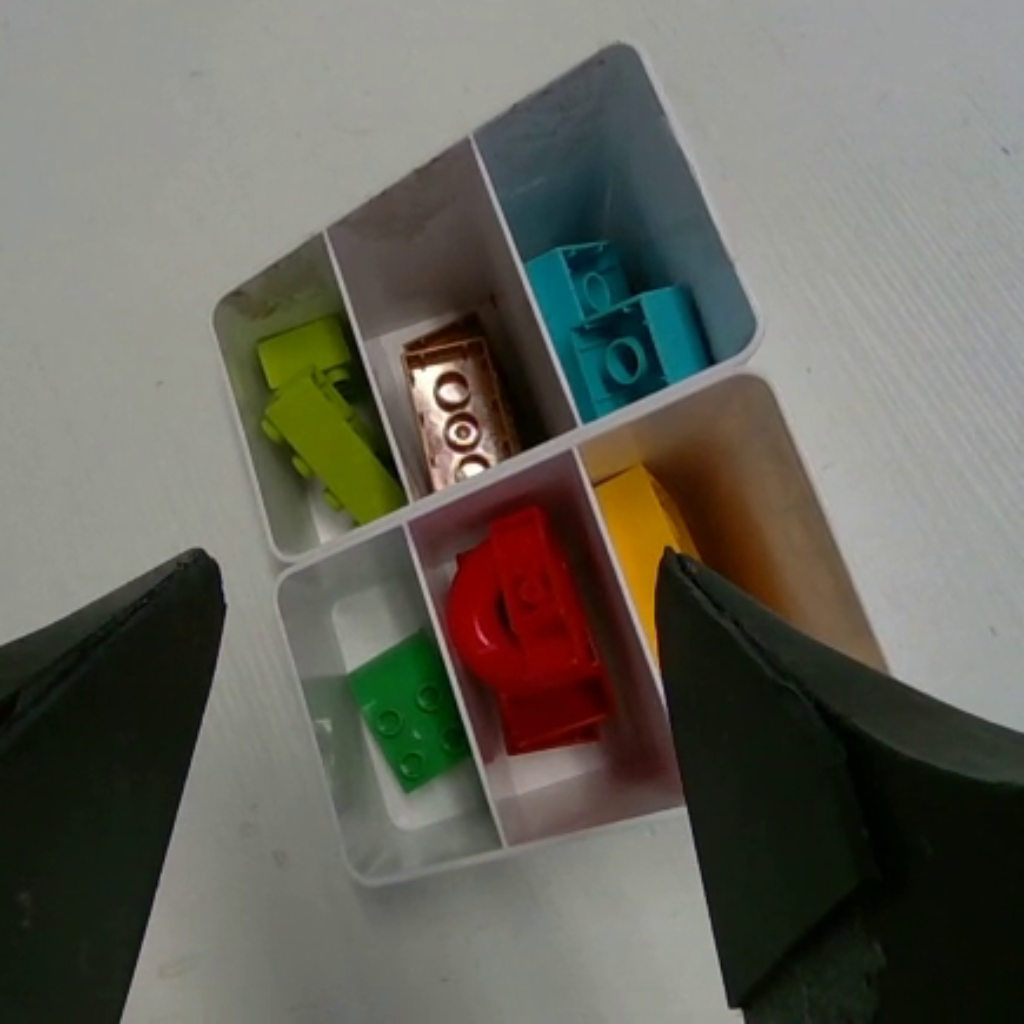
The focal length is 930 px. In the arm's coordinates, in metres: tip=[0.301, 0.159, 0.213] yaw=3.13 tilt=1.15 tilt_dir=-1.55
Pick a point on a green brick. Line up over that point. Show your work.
Green brick: at (406, 693)
Spot straight below the gripper: (478, 639)
Offset right in the picture ≈ -0.028 m
Offset up in the picture ≈ -0.014 m
Picture right, in the arm's axes = (cos(yaw), sin(yaw)) = (cos(3.13), sin(3.13)) = (-1.000, 0.012)
Picture up, in the arm's axes = (-sin(yaw), cos(yaw)) = (-0.012, -1.000)
Move = offset right × picture right + offset up × picture up = -0.028 × (-1.000, 0.012) + (-0.014) × (-0.012, -1.000) = (0.028, 0.014) m
Target = tip + move = (0.301, 0.159) + (0.028, 0.014) = (0.329, 0.173) m
Length of the move = √(0.028² + 0.014²) = 0.031 m
Lined up to begin with (within 0.02 m)? 0.031 ≥ 0.02, so no
